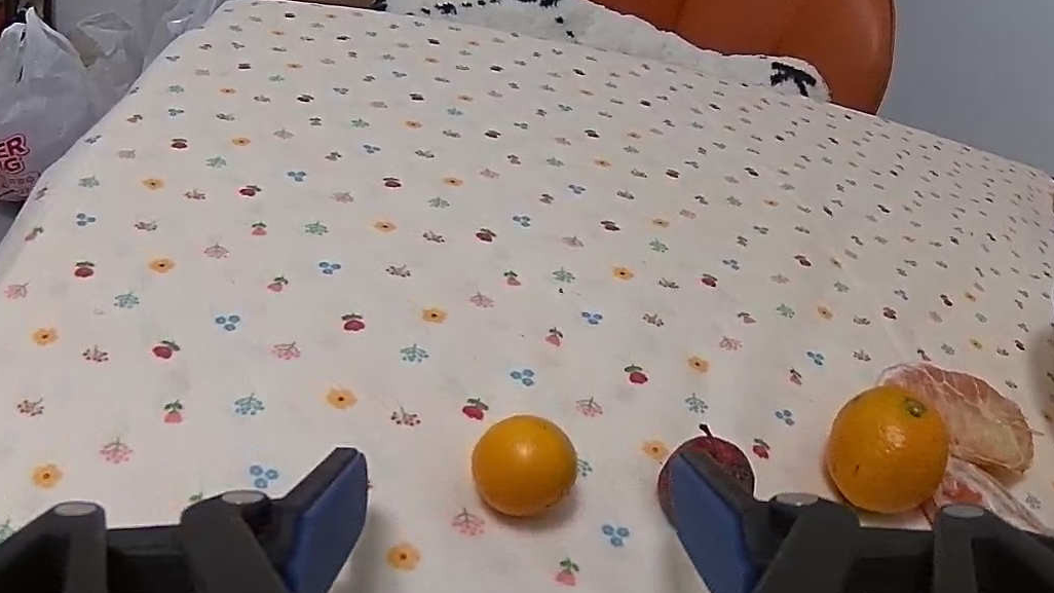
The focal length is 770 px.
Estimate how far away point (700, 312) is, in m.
0.276
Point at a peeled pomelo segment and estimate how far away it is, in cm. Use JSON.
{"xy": [989, 432], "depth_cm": 23.0}
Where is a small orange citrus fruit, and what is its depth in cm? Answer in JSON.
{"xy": [521, 459], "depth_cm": 17.7}
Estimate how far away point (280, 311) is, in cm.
22.3
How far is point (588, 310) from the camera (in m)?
0.262
